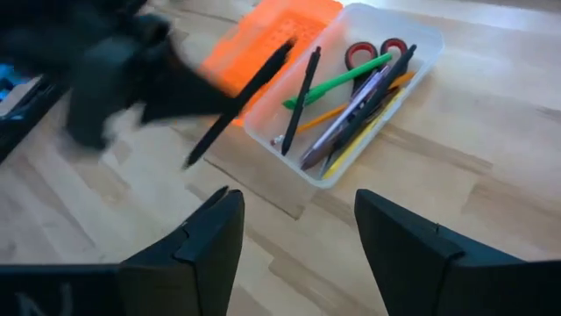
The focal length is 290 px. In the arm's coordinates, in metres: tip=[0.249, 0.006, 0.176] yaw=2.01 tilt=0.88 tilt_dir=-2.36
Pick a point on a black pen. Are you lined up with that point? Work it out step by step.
Black pen: pixel (314, 57)
Going straight down, the gripper lands at: (366, 259)
Error right in the picture: about -0.029 m
Error up in the picture: about 0.235 m
Picture right, in the arm's axes = (cos(yaw), sin(yaw)) = (cos(2.01), sin(2.01)) = (-0.425, 0.905)
Picture up, in the arm's axes = (-sin(yaw), cos(yaw)) = (-0.905, -0.425)
Move = error right * picture right + error up * picture up = -0.029 * (-0.425, 0.905) + 0.235 * (-0.905, -0.425) = (-0.200, -0.126) m
New position = tip + move = (0.249, 0.006) + (-0.200, -0.126) = (0.049, -0.120) m
Distance to move = sqrt((-0.200)^2 + (-0.126)^2) = 0.236 m
Lined up (within 0.02 m)? 0.236 >= 0.02, so no
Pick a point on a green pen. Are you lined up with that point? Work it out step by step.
Green pen: pixel (316, 92)
Going straight down, the gripper lands at: (366, 259)
Error right in the picture: about -0.032 m
Error up in the picture: about 0.191 m
Picture right, in the arm's axes = (cos(yaw), sin(yaw)) = (cos(2.01), sin(2.01)) = (-0.425, 0.905)
Picture up, in the arm's axes = (-sin(yaw), cos(yaw)) = (-0.905, -0.425)
Move = error right * picture right + error up * picture up = -0.032 * (-0.425, 0.905) + 0.191 * (-0.905, -0.425) = (-0.159, -0.110) m
New position = tip + move = (0.249, 0.006) + (-0.159, -0.110) = (0.090, -0.104) m
Distance to move = sqrt((-0.159)^2 + (-0.110)^2) = 0.193 m
Lined up (within 0.02 m)? 0.193 >= 0.02, so no
